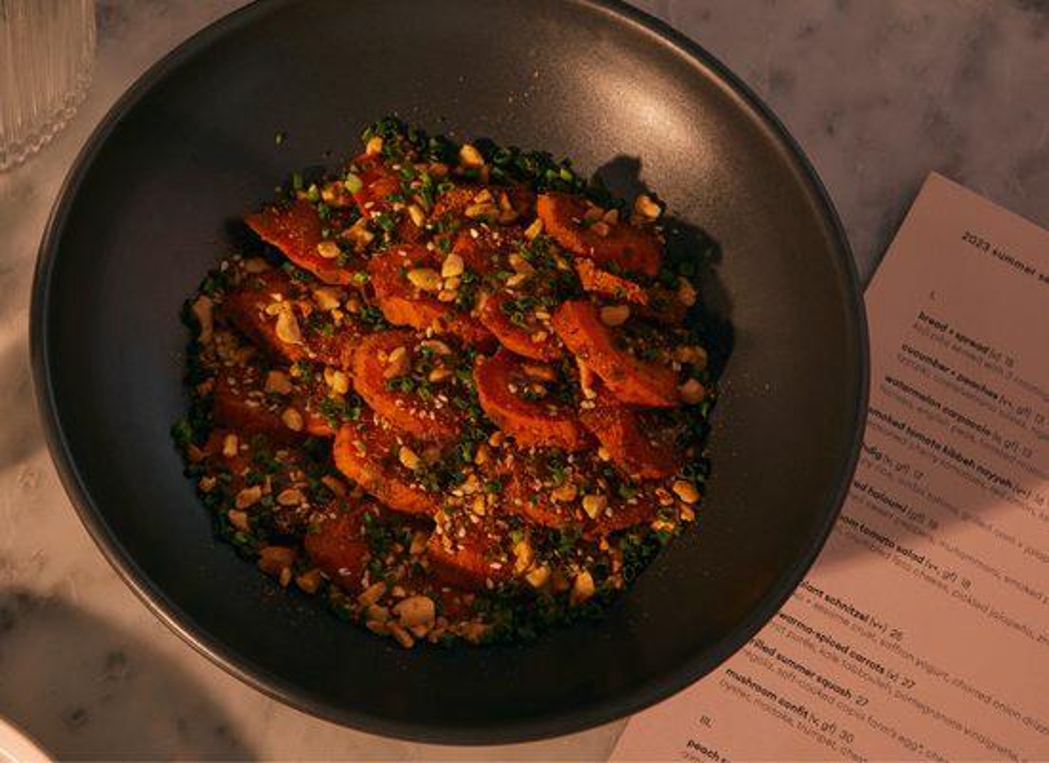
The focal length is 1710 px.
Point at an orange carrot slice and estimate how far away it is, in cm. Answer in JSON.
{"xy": [613, 359], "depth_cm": 46.4}
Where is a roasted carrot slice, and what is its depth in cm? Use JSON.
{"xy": [576, 496], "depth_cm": 47.0}
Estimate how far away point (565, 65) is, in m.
0.499
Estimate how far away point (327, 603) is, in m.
0.477
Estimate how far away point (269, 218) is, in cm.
48.8
